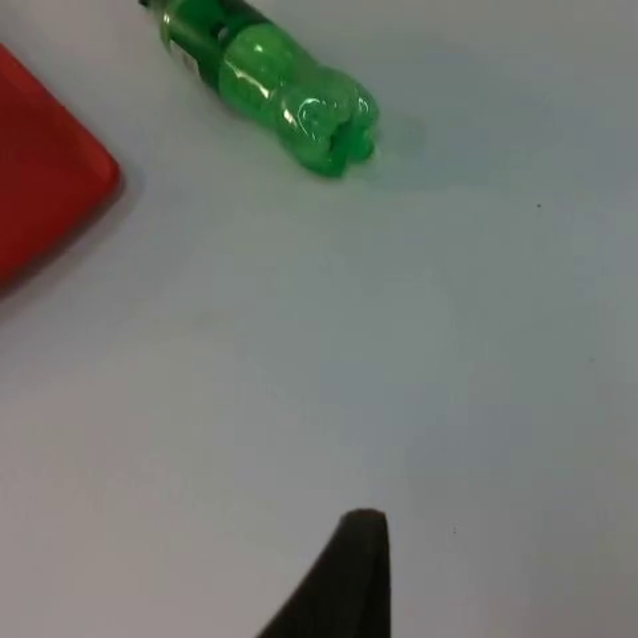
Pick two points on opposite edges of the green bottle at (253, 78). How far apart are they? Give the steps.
Real size ≈ 5.8 cm
Endpoints: (232, 106), (288, 36)
Size in the image = √((288 - 232)² + (106 - 36)²) = 90 px
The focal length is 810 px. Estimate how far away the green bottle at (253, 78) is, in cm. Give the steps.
Depth = focal length · real size / size in the image = 810 · 5.8 / 90 = 52.2 cm
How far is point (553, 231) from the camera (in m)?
0.48
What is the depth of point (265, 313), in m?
0.47
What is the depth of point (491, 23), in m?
0.59
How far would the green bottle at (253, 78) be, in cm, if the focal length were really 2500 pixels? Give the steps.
Depth = focal length · real size / size in the image = 2500 · 5.8 / 90 = 161.1 cm
